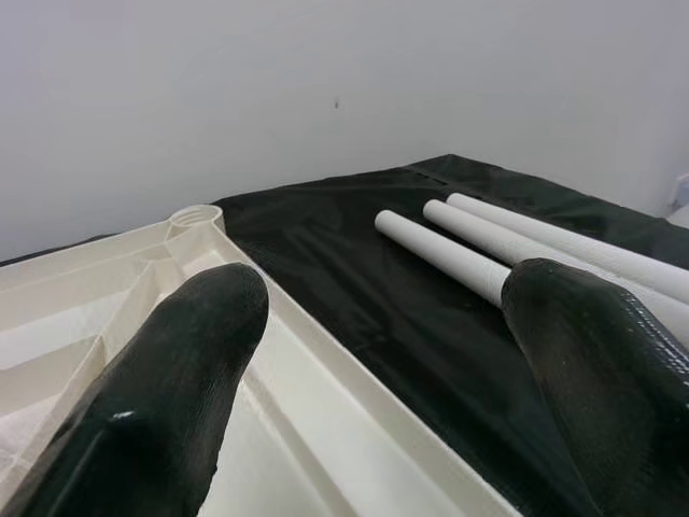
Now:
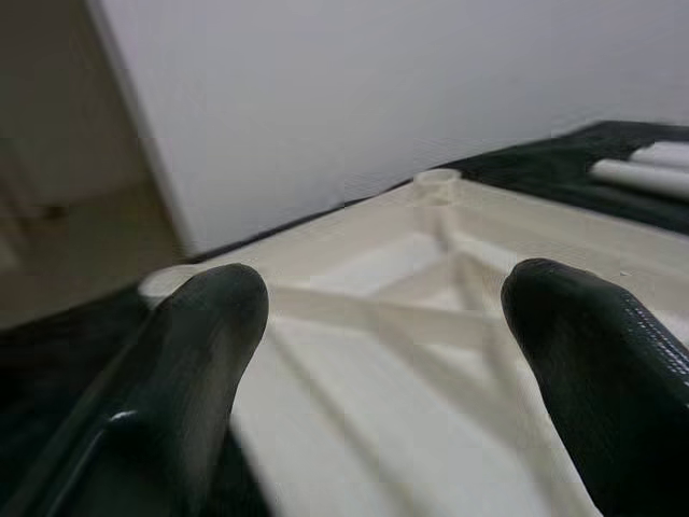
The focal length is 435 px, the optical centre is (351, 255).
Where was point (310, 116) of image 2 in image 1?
[150, 117]
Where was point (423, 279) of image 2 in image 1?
hidden
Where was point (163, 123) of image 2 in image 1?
out of view
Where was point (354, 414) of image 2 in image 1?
out of view
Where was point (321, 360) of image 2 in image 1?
out of view
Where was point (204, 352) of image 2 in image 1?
on the gripper
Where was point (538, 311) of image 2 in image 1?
on the gripper
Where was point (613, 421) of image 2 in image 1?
on the gripper
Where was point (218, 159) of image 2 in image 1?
[25, 155]
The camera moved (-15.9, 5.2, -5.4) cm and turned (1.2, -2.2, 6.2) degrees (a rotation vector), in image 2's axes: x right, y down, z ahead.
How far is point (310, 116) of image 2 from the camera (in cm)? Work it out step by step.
Match in image 1: (150, 117)
Lens distortion: small
Corrected for the turn = (150, 117) rotated by (-1.2, 2.2, -6.2) degrees = (158, 150)
Shift in x = 158 − 310 = -152 px
Pixels from centre = 158 − 351 = -193 px
Depth = (focal length × move right − pixels from centre × move ahead) / shift = (435 × (-15.9) − (-193) × (-5.4)) / (-152) = (-6916.5 − 1042.2) / (-152) = -7958.7 / (-152) = 52.4 cm
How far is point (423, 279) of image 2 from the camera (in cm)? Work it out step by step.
Match in image 1: hidden, so can't triangulate
Depth ≈ 36.5 cm
